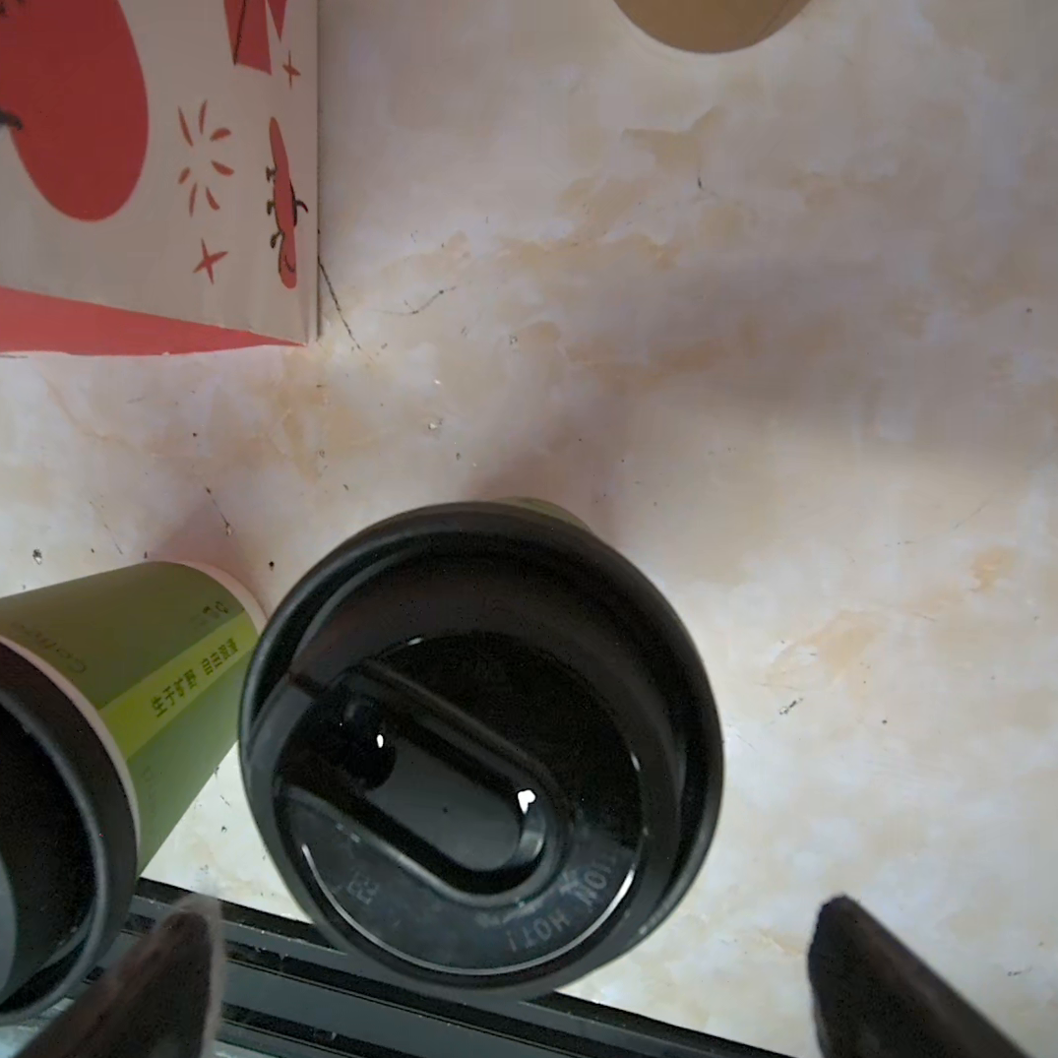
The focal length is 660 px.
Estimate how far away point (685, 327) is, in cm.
20.3
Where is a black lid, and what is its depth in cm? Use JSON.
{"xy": [480, 727], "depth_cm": 10.5}
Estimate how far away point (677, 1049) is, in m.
0.261
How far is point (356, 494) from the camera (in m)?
0.226
